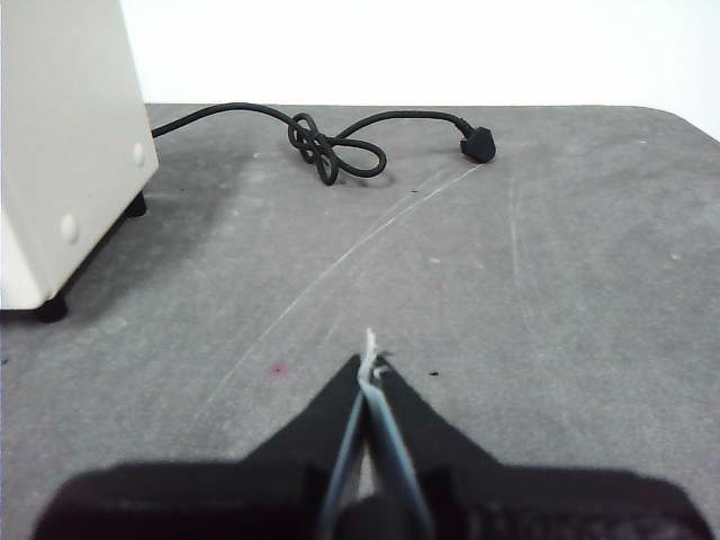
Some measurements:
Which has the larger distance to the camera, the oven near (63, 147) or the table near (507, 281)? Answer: the table
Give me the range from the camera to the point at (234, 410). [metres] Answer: 0.266 m
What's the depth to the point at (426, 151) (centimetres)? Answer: 57.2 cm
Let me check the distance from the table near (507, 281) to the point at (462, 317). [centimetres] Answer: 5.5 cm
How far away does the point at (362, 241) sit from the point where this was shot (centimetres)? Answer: 40.9 cm
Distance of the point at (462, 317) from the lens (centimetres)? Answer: 32.9 cm
